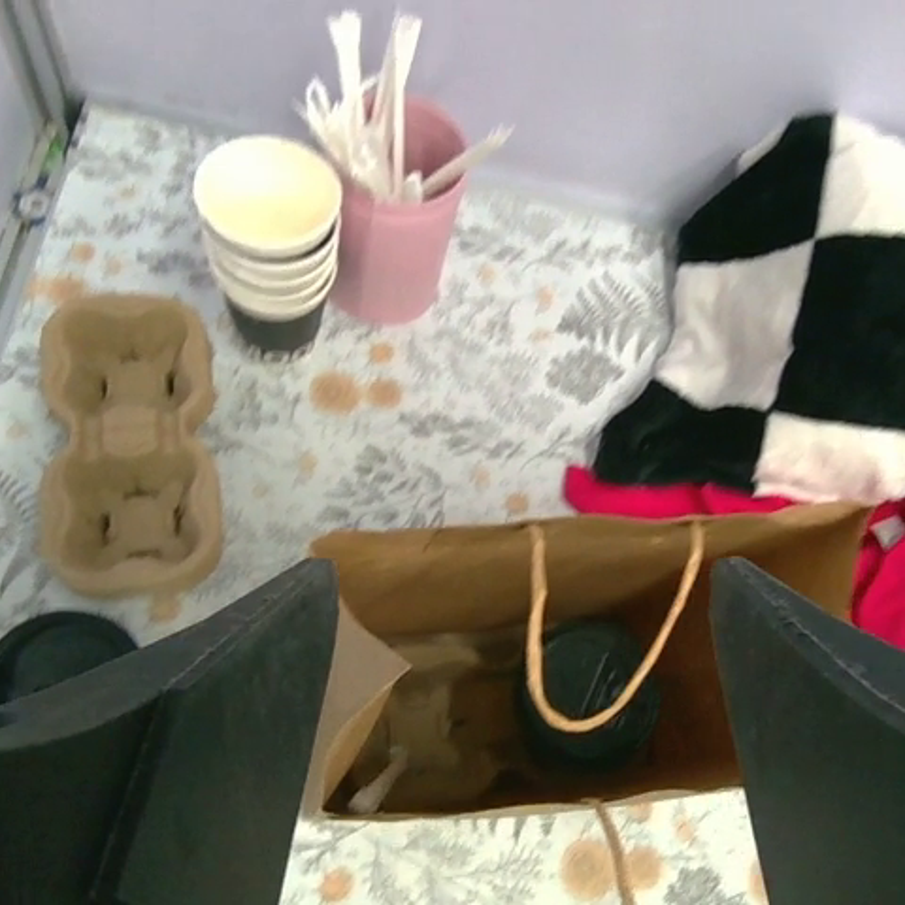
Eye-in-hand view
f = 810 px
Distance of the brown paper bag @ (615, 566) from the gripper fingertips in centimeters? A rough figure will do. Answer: The brown paper bag @ (615, 566) lies roughly 27 cm from the fingertips.
